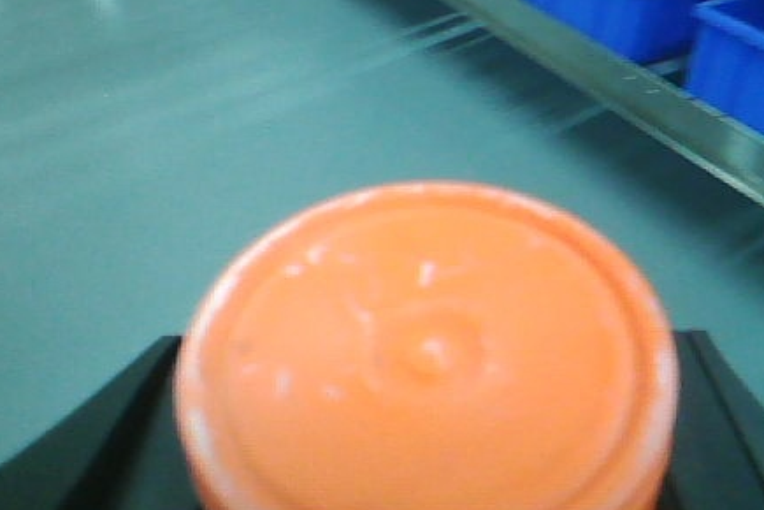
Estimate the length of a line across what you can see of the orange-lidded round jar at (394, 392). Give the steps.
Actual size ~ 5.2 cm
Edge pixels: (174, 392), (677, 392)
Size in the image = 677 - 174 = 503 px
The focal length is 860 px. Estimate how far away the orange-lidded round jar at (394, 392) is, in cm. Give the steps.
Distance = focal length * actual size / size in the image = 860 * 5.2 / 503 = 8.9 cm
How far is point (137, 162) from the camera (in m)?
1.893
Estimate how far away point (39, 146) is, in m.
1.937
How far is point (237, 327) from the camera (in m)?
0.095
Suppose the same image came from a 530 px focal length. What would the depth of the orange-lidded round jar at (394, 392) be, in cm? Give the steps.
Distance = focal length * actual size / size in the image = 530 * 5.2 / 503 = 5.5 cm
